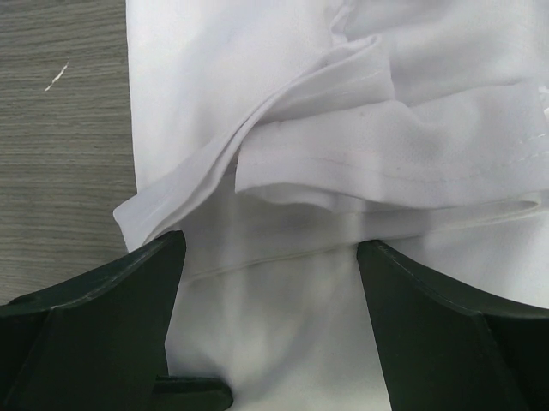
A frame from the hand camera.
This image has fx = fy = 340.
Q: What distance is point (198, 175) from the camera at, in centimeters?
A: Close to 15.5cm.
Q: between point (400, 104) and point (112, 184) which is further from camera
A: Point (112, 184) is further away.
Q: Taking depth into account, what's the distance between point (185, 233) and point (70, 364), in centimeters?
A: That's roughly 10.7cm.
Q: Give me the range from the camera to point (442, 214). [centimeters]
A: Roughly 13.7cm.
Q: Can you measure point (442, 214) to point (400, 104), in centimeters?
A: Straight line: 4.8cm.
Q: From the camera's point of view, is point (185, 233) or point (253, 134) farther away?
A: The more distant is point (185, 233).
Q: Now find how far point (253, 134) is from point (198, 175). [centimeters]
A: That's roughly 3.2cm.
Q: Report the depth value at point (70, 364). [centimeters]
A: I'd estimate 6.9cm.
